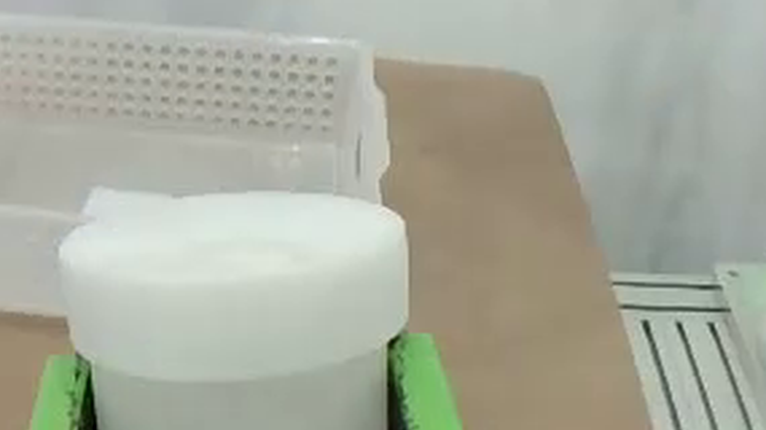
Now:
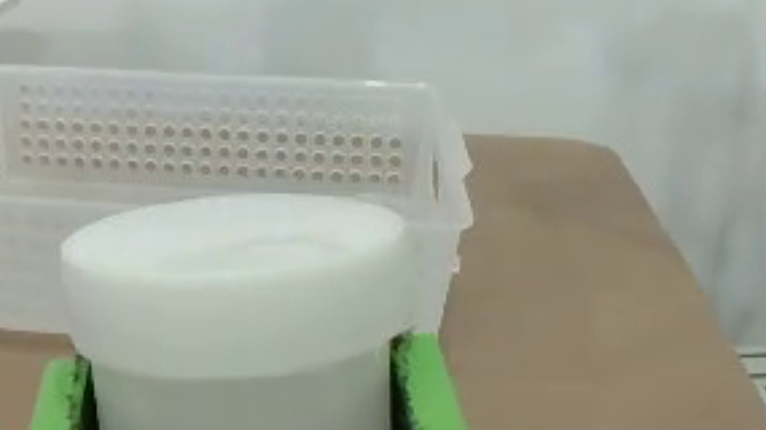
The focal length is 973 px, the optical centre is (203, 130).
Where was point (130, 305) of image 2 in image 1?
moved
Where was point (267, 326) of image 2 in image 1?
moved
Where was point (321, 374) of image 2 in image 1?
moved
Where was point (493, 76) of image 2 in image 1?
out of view
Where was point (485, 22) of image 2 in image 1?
out of view
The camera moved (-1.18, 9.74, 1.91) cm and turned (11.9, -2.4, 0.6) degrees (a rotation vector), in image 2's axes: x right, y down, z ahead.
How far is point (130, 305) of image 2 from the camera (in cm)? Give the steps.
In image 1: it moved, so can't triangulate
Estimated depth ≈ 12.1 cm
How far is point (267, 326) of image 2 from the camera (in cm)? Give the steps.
In image 1: it moved, so can't triangulate
Estimated depth ≈ 11.8 cm
